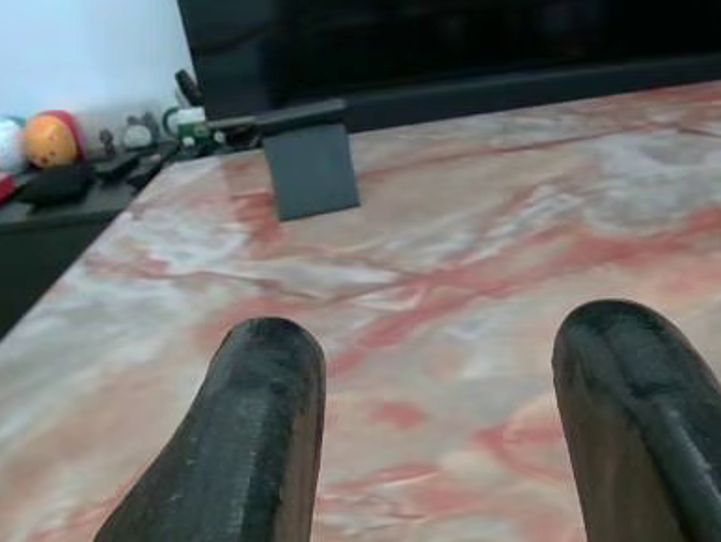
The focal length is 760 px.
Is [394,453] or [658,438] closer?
[658,438]

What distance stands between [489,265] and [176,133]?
125.0 cm

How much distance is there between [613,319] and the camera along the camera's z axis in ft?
0.326

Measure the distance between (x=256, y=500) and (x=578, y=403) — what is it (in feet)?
0.163

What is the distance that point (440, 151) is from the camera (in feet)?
2.318

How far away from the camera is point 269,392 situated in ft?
0.268

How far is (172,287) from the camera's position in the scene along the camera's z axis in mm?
516

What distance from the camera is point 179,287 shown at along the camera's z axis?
1.687 feet

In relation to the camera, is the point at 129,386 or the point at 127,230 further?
the point at 127,230

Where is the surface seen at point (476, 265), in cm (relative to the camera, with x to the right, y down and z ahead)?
(7.0, -0.3, 46.0)

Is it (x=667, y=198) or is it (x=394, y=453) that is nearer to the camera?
(x=394, y=453)

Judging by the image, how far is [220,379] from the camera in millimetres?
88

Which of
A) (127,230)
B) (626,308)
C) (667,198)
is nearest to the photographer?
(626,308)

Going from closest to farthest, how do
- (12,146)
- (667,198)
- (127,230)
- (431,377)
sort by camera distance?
(431,377), (667,198), (127,230), (12,146)

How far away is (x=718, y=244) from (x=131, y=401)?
13.21 inches

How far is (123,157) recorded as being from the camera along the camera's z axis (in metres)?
1.516

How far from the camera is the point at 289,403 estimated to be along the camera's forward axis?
0.081 metres

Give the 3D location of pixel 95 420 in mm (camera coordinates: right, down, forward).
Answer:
(-130, 74, 374)

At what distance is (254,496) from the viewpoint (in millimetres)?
64

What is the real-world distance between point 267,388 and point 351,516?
0.211 m

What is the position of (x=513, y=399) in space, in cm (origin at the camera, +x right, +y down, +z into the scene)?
(6.7, 5.7, 32.8)

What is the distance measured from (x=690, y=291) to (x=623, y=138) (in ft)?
0.960

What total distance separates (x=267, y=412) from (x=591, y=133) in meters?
0.659
